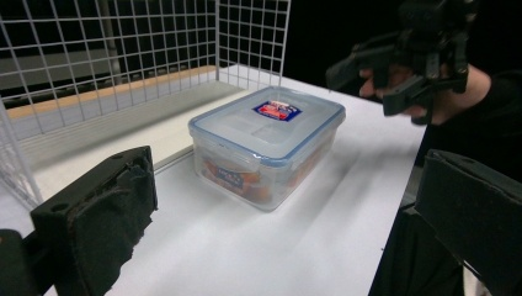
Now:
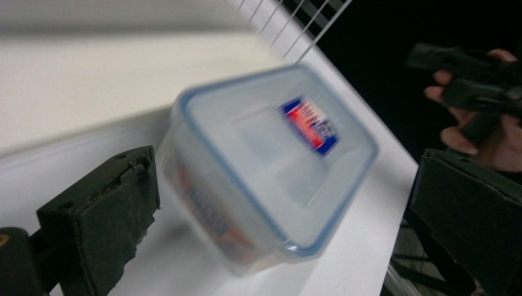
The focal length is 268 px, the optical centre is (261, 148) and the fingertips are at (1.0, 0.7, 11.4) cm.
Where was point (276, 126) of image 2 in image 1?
[253, 117]
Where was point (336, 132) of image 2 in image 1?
[297, 109]
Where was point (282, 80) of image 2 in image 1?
[255, 98]
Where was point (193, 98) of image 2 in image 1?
[198, 120]
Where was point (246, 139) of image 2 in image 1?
[234, 127]
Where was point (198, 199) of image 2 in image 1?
[222, 173]
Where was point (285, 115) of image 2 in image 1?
[256, 111]
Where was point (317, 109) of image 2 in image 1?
[279, 103]
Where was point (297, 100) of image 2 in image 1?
[265, 103]
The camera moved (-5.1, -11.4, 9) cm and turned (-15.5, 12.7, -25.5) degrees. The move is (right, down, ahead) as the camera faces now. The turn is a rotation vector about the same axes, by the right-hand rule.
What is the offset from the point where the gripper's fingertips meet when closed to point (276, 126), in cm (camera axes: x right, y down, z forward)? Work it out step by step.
Match in image 1: (253, 117)
Lens distortion: small
With the camera's turn undone = (253, 117) rotated by (15.5, -12.7, 25.5) degrees = (224, 25)
Parallax in y = 25 - 126 = -101 px
Pixels from centre = 25 - 148 = -123 px
Depth = (focal length * move down - pixels from centre * move ahead) / parallax = (268 * (-11.4) - (-123) * 9) / (-101) = (-3055.2 - (-1107)) / (-101) = -1948.2 / (-101) = 19.3 cm
Right of the camera = (x - centre x) * depth / focal length = (276 - 261) * 19.3 / 268 = 1.1 cm
Down from the camera = (y - centre y) * depth / focal length = (126 - 148) * 19.3 / 268 = -1.6 cm
Offset = (right, down, depth) - fingertips = (1.1, -1.6, 19.3) - (1.0, 0.7, 11.4) = (0.1, -2.3, 7.9) cm
If I closed now, would that point be between the fingertips? no
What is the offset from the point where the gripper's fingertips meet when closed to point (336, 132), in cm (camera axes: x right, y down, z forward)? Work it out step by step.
Match in image 1: (297, 109)
Lens distortion: small
With the camera's turn undone = (297, 109) rotated by (15.5, -12.7, 25.5) degrees = (270, 41)
Parallax in y = 41 - 132 = -91 px
Pixels from centre = 41 - 148 = -107 px
Depth = (focal length * move down - pixels from centre * move ahead) / parallax = (268 * (-11.4) - (-107) * 9) / (-91) = (-3055.2 - (-963)) / (-91) = -2092.2 / (-91) = 23.0 cm
Right of the camera = (x - centre x) * depth / focal length = (336 - 261) * 23.0 / 268 = 6.4 cm
Down from the camera = (y - centre y) * depth / focal length = (132 - 148) * 23.0 / 268 = -1.4 cm
Offset = (right, down, depth) - fingertips = (6.4, -1.4, 23.0) - (1.0, 0.7, 11.4) = (5.4, -2.1, 11.6) cm
If I closed now, would that point be between the fingertips? no
